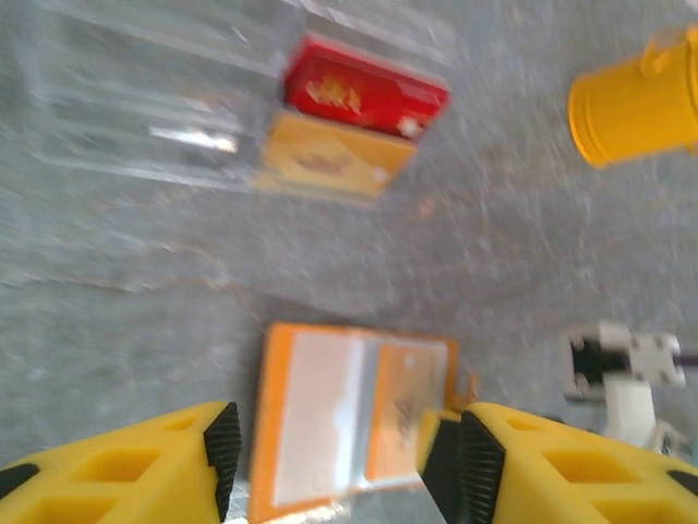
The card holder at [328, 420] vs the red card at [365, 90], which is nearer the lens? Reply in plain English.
The red card is closer to the camera.
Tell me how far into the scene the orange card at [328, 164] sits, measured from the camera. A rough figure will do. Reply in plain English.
24 cm from the camera.
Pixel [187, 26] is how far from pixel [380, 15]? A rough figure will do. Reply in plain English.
Straight line: 14 cm.
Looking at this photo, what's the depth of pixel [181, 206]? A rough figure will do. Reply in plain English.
Around 23 cm.
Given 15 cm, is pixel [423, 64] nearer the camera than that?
Nope.
